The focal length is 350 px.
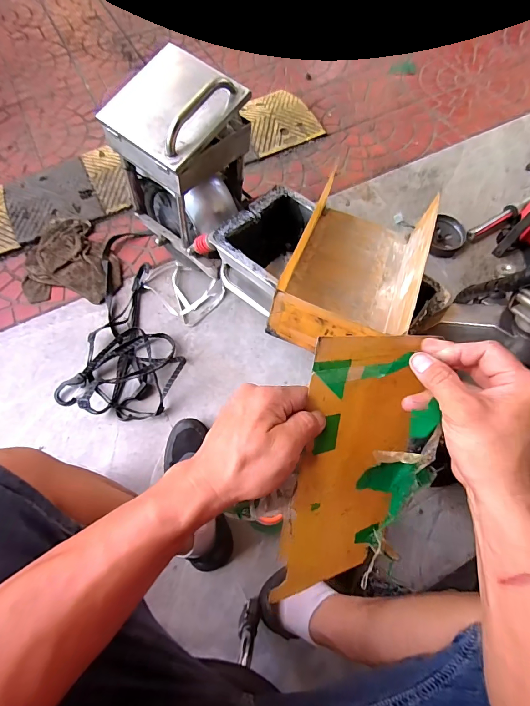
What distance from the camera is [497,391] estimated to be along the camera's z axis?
28.3cm

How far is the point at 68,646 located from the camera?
23.7 cm

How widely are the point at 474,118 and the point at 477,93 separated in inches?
5.89

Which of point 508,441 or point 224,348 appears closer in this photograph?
point 508,441

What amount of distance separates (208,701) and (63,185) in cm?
124.2

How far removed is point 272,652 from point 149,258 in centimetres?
91.6

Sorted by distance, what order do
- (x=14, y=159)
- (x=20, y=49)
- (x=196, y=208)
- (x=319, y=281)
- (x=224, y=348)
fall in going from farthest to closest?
(x=20, y=49)
(x=14, y=159)
(x=224, y=348)
(x=196, y=208)
(x=319, y=281)

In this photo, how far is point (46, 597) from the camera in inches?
9.28

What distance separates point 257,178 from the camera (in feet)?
3.506

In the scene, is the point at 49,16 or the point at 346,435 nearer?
the point at 346,435

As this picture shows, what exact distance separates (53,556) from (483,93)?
171.7 centimetres

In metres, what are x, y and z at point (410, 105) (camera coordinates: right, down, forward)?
(0.505, -0.861, 1.208)

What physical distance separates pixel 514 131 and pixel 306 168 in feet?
2.251

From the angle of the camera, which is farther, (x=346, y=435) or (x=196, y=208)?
(x=196, y=208)

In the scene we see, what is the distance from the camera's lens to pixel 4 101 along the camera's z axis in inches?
52.44

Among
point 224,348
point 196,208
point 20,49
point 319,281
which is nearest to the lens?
point 319,281

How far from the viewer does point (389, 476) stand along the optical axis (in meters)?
0.387

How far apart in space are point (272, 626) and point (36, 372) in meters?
0.732

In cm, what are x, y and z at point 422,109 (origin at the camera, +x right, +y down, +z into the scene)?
(54.3, -84.2, 119.8)

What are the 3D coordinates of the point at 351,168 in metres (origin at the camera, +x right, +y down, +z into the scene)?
(0.267, -0.567, 1.068)

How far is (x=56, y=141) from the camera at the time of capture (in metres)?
1.201

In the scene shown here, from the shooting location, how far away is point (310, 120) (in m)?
1.157

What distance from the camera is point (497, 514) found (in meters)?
0.257
